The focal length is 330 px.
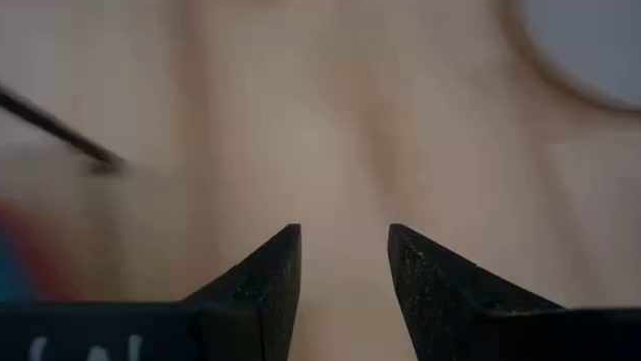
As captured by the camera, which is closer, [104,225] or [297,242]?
[297,242]

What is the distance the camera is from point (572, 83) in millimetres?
286

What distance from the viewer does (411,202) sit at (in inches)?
9.91

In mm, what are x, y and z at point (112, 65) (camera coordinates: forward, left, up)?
(269, 169, 94)

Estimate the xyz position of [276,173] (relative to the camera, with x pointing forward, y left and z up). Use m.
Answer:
(0.252, 0.033, 0.005)

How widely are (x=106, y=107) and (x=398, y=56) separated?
0.791 ft

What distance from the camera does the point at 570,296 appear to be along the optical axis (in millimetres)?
239

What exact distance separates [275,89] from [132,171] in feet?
0.411

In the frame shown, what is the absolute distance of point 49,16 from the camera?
27.9cm

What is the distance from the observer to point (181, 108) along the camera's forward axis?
10.32 inches

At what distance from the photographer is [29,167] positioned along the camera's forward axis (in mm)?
243

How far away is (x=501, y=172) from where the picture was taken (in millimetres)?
262

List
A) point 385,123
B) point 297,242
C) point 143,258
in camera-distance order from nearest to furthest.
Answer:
1. point 297,242
2. point 143,258
3. point 385,123

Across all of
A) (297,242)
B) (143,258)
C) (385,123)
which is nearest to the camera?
(297,242)

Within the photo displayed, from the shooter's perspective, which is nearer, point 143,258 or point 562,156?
point 143,258

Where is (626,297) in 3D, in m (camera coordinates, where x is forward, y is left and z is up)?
(0.241, -0.224, -0.086)

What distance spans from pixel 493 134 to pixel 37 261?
35.1cm

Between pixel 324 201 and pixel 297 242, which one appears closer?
pixel 297 242

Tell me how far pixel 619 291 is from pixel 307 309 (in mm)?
230

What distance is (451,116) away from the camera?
0.895 feet

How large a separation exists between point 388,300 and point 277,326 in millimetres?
179

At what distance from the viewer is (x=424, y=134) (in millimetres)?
267

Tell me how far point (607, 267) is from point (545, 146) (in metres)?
0.101
